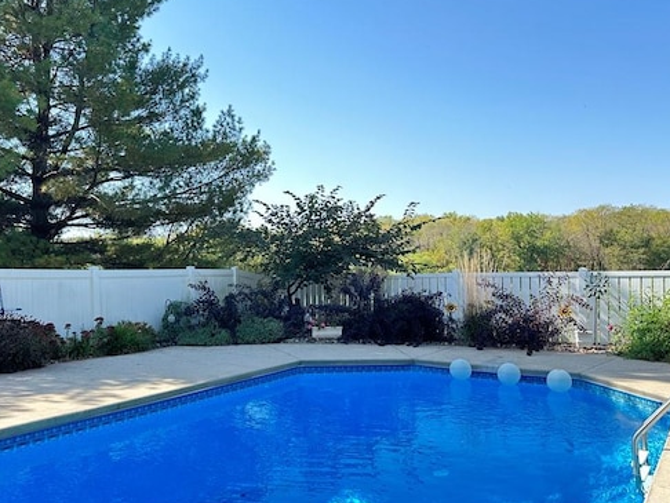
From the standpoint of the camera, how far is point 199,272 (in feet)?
37.6

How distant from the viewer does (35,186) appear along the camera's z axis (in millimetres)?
12377

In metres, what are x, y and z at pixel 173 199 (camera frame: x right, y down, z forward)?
(-3.96, -1.27, 13.18)

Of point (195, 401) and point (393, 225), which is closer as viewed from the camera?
point (195, 401)

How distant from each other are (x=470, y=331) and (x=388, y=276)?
2397 millimetres

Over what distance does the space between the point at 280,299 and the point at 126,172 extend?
192 inches

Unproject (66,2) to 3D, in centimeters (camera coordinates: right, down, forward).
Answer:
(-590, -547, 1197)

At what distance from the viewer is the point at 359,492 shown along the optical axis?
4.10 meters

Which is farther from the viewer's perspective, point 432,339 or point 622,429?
point 432,339

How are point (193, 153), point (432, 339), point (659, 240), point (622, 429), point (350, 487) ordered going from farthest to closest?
point (659, 240)
point (193, 153)
point (432, 339)
point (622, 429)
point (350, 487)

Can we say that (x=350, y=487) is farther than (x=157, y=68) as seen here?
No

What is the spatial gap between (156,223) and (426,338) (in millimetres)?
7339

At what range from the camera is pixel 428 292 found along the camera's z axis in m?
10.9

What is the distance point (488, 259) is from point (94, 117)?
29.4ft

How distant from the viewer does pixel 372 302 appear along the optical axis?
11.2 metres

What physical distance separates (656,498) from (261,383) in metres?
5.37

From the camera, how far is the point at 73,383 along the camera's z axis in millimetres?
6499

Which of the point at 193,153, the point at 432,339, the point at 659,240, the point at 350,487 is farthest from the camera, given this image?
the point at 659,240

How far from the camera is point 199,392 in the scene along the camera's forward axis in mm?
6547

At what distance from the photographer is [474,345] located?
380 inches

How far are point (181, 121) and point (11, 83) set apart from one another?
4145 millimetres

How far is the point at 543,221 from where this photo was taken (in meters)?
24.6

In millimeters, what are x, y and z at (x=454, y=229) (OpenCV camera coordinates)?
(6039, -1092, 28194)
